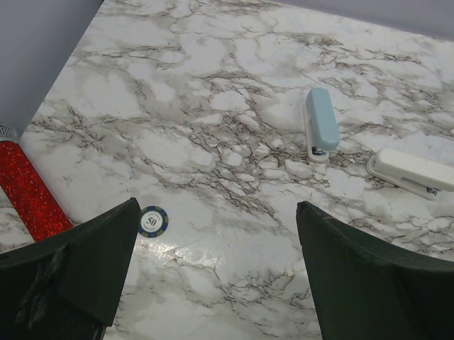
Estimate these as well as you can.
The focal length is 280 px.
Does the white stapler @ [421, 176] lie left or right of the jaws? Right.
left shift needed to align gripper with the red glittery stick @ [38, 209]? Yes.
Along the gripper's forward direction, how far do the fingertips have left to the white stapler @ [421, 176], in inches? 5.5 in.
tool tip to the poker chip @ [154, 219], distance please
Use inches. 8.6 in.
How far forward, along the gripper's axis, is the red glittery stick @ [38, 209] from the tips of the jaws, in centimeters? 8.6 cm.
